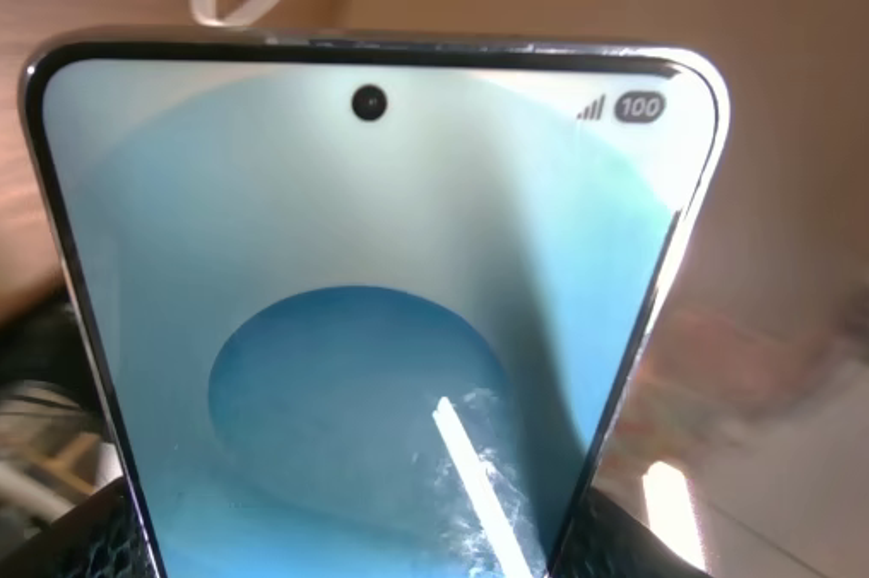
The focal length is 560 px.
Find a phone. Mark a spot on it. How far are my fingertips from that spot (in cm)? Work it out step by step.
Where the fingertips would meet: pixel (348, 506), depth ≈ 9.5 cm
Phone: pixel (373, 216), depth ≈ 6.0 cm
Ahead = object depth − fingertip depth = 6.0 − 9.5 = -3.5 cm
Right of the fingertips ≈ 0.3 cm
Down from the fingertips ≈ -4.4 cm
Straight-line distance = √(ahead² + right² + down²) = √((-3.5)² + 0.3² + (-4.4)²) = 5.6 cm
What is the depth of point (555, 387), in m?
0.07
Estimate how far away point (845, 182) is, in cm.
66.6
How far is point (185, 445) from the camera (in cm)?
7.6
